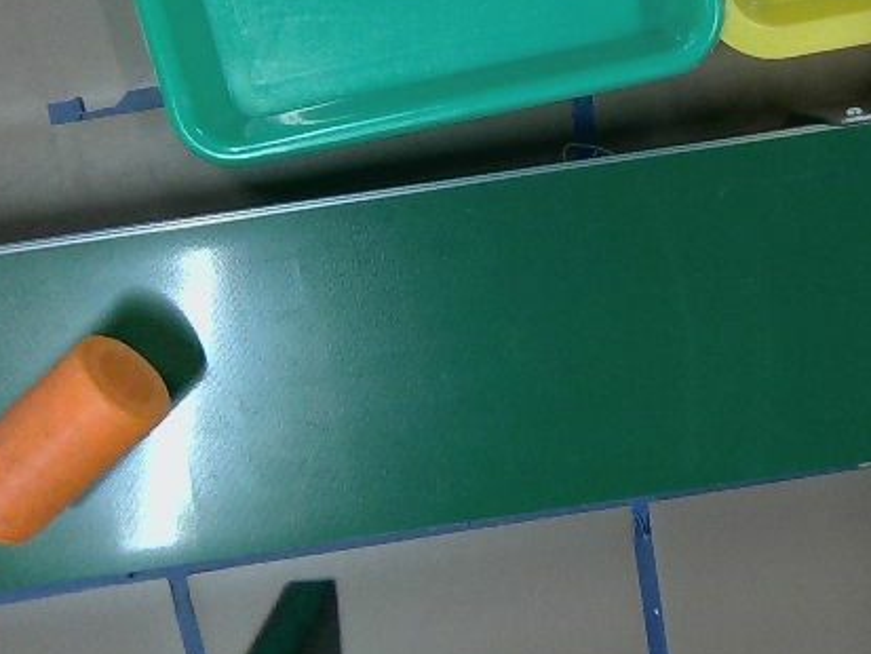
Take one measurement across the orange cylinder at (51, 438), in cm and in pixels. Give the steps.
Real size ≈ 4.6 cm
Edge pixels: (17, 401), (94, 484)
Size in the image = √((94 - 17)² + (484 - 401)²) = 113 px
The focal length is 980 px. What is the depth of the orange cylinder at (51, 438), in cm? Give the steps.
Distance from the camera = focal length × real size / size in the image = 980 × 4.6 / 113 = 39.9 cm
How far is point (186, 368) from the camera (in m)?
0.417
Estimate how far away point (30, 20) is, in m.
0.452
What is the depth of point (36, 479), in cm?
39.7
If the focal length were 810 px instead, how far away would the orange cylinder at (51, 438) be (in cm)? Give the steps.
Distance from the camera = focal length × real size / size in the image = 810 × 4.6 / 113 = 33.0 cm
